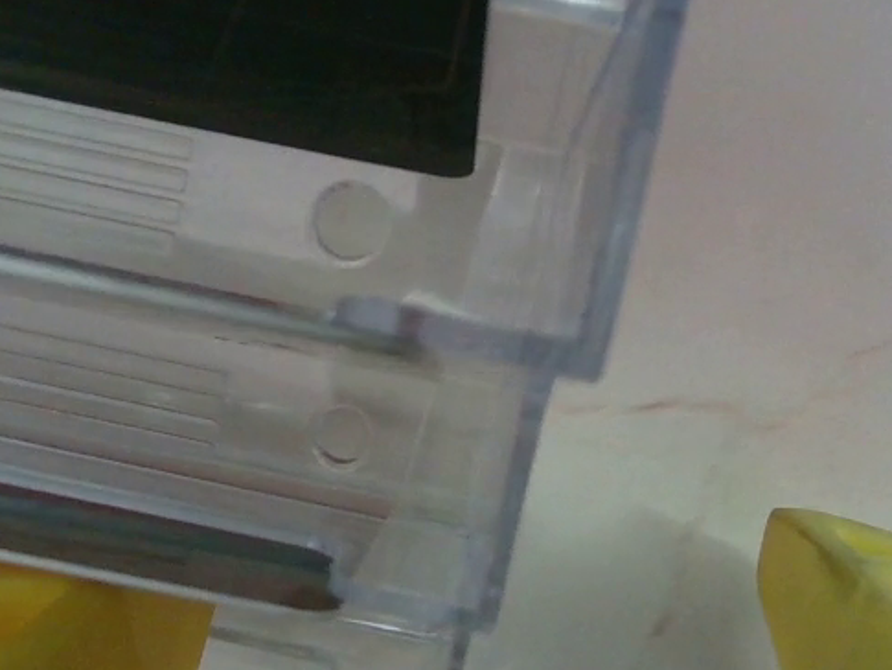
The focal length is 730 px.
Camera frame vertical offset sign from the gripper's centerline for the tray at <604, 173>	up
camera-to-tray at <604, 173> distance	10.9 centimetres
the tray at <604, 173> horizontal side vs hand	right
